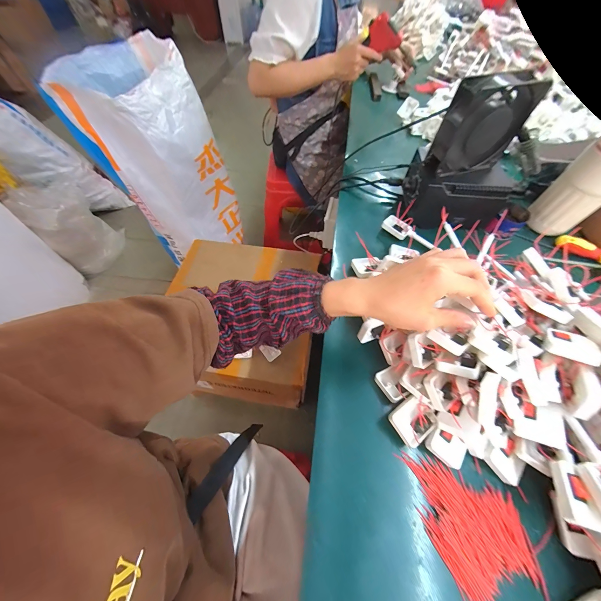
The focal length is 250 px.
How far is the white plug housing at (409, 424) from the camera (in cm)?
28.3
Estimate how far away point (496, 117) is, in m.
0.359
